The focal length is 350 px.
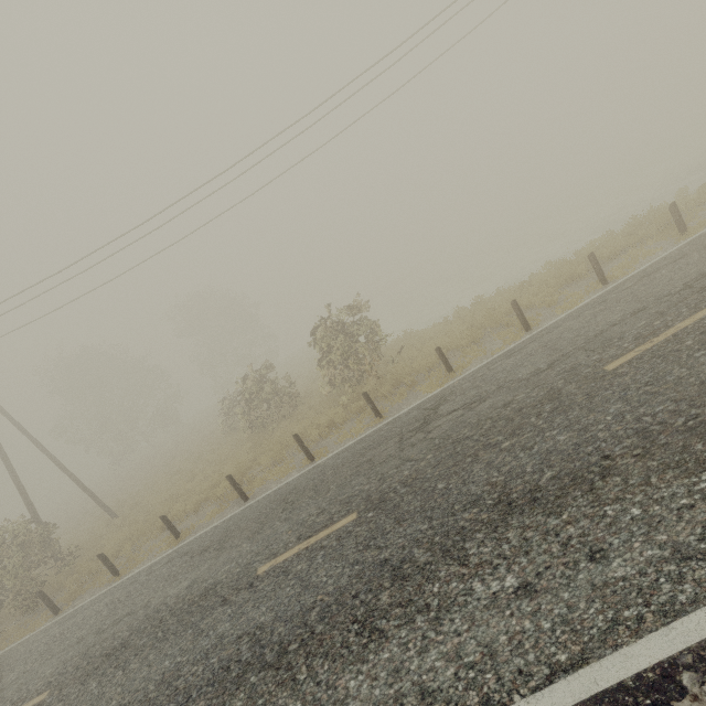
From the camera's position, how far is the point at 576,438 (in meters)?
5.16

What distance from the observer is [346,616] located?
15.4ft

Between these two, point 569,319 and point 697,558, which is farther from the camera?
point 569,319

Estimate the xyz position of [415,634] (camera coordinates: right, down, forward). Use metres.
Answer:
(0.70, 3.18, 3.98)

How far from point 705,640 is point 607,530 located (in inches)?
44.2

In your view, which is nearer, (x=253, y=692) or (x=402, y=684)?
(x=402, y=684)

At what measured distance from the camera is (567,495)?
14.5ft

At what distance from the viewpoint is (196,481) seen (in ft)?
53.8

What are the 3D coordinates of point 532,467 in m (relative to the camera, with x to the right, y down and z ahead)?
(2.62, 1.67, 5.15)

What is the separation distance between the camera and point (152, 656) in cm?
627

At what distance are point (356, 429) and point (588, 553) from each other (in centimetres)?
751

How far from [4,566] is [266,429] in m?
10.6

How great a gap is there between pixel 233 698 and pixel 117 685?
10.6ft

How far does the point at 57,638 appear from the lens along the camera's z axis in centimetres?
948

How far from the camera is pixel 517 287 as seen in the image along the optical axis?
51.0 feet

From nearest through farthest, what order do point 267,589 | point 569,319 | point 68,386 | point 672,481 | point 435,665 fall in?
point 435,665 < point 672,481 < point 267,589 < point 569,319 < point 68,386

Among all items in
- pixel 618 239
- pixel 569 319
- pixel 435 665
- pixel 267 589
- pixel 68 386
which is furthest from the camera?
pixel 68 386

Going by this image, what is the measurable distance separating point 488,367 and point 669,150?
33392 mm

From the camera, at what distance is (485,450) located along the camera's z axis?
6.09m

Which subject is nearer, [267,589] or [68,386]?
[267,589]

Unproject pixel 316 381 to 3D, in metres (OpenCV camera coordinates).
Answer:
(-2.23, 1.70, 21.31)
